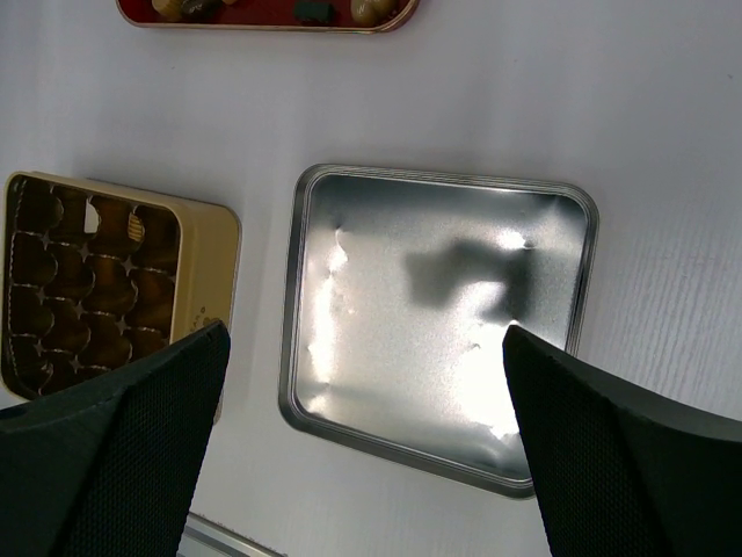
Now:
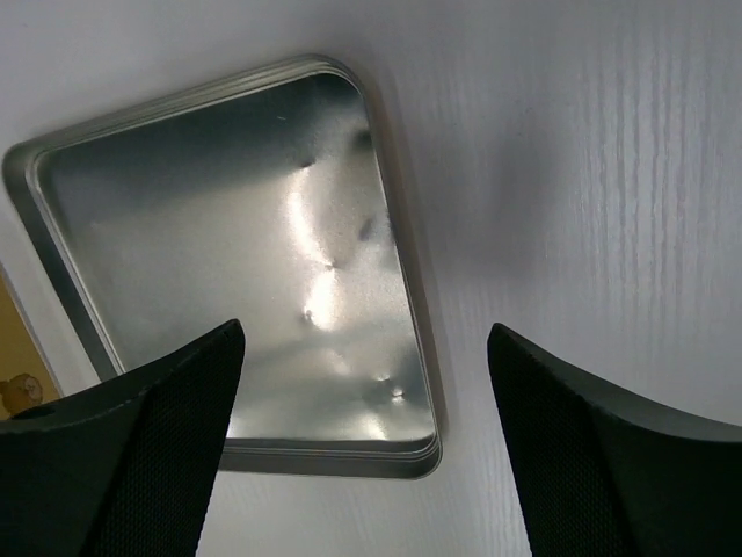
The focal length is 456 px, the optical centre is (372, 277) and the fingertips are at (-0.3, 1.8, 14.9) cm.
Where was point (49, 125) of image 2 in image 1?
[345, 159]
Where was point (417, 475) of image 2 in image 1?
[519, 498]
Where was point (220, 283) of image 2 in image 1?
[419, 304]
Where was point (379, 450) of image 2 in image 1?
[490, 472]
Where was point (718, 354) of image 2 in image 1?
out of view
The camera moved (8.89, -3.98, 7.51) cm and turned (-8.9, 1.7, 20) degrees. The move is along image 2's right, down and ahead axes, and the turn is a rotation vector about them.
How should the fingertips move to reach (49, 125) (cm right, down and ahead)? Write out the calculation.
Match in image 1: (345, 159)
Lens distortion: small
Corrected for the turn = (345, 159) rotated by (8.9, -1.7, -20) degrees = (276, 101)
Disparity in x = 276 - 49 = 227 px
Pixels from centre = 276 - 372 = -96 px
Depth = (focal length · move right - pixels from centre · move ahead) / disparity = (456 · 8.89 - (-96) · 7.51) / 227 = (4053.84 - (-720.96)) / 227 = 4774.8 / 227 = 21.0 cm
Right of the camera ≈ -15.1 cm
Down from the camera ≈ -7.1 cm
From the fingertips = (right, down, depth) - fingertips = (-15.1, -7.1, 21.0) - (-0.3, 1.8, 14.9) = (-14.8, -8.9, 6.1) cm
If I closed now, would that point be between the fingertips? no
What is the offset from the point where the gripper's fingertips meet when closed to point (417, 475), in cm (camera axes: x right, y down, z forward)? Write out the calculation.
Match in image 1: (519, 498)
Lens distortion: small
Corrected for the turn = (519, 498) rotated by (8.9, -1.7, -20) degrees = (548, 360)
Disparity in x = 548 - 417 = 131 px
Pixels from centre = 548 - 372 = 176 px
Depth = (focal length · move right - pixels from centre · move ahead) / disparity = (456 · 8.89 - 176 · 7.51) / 131 = (4053.84 - 1321.76) / 131 = 2732.08 / 131 = 20.9 cm
Right of the camera = (x - centre x) · depth / focal length = (417 - 372) · 20.9 / 456 = 2.1 cm
Down from the camera = (y - centre y) · depth / focal length = (475 - 277) · 20.9 / 456 = 9.1 cm
From the fingertips = (right, down, depth) - fingertips = (2.1, 9.1, 20.9) - (-0.3, 1.8, 14.9) = (2.4, 7.3, 6.0) cm
If I closed now, would that point be between the fingertips? no
